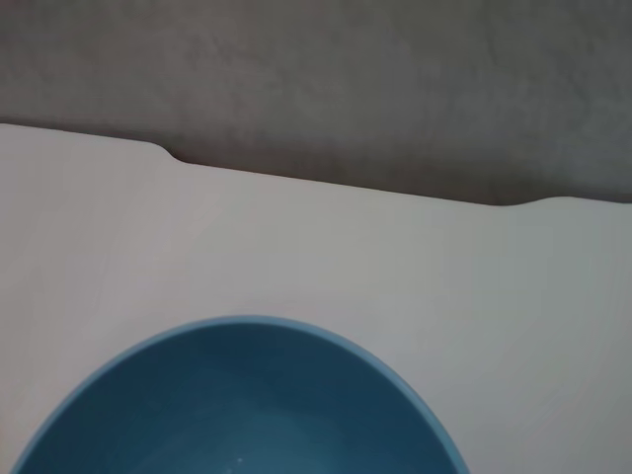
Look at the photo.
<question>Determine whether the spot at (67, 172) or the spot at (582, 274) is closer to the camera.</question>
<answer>The spot at (582, 274).</answer>
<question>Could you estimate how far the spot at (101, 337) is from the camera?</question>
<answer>0.436 m.</answer>
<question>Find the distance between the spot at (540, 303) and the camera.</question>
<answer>0.413 m.</answer>
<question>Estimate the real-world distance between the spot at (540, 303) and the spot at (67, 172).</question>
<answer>0.466 m.</answer>
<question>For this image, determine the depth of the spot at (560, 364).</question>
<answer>0.374 m.</answer>
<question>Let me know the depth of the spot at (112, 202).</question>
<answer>0.563 m.</answer>
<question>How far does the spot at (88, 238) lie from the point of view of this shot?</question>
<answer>0.525 m.</answer>
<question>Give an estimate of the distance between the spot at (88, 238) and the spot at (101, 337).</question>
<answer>0.123 m.</answer>
